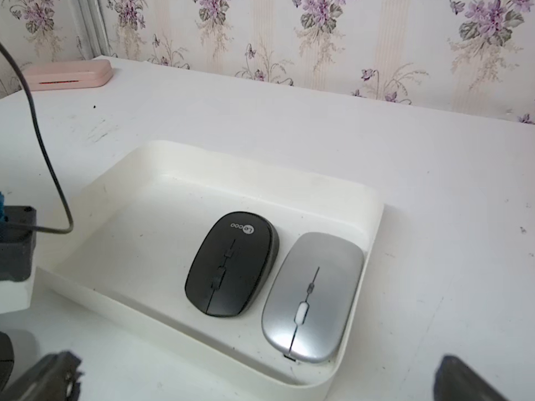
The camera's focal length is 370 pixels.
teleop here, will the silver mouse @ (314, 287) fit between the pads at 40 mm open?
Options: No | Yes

No

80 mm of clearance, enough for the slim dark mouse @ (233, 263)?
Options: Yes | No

Yes

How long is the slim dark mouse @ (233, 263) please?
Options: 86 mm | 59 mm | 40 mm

86 mm

